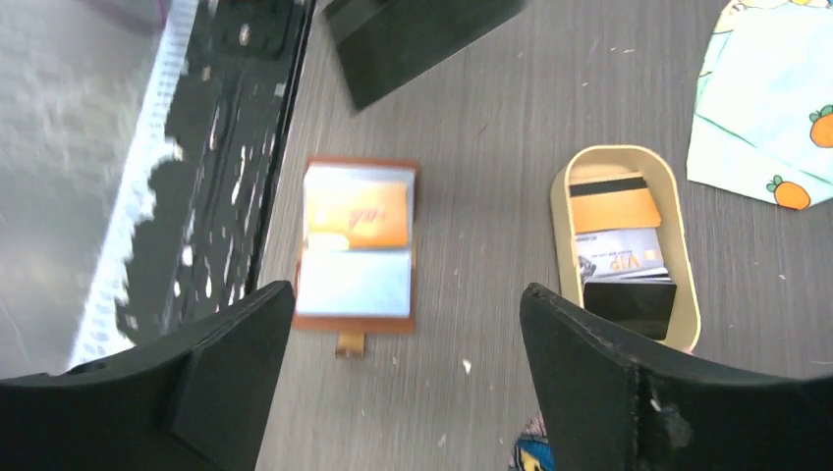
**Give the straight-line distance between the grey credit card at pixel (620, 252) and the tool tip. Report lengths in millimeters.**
~296mm

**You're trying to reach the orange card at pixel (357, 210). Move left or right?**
left

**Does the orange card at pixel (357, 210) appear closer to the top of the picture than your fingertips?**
yes

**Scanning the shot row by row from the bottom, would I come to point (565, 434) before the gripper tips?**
yes

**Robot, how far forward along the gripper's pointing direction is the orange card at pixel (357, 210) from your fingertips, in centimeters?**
~17.2cm

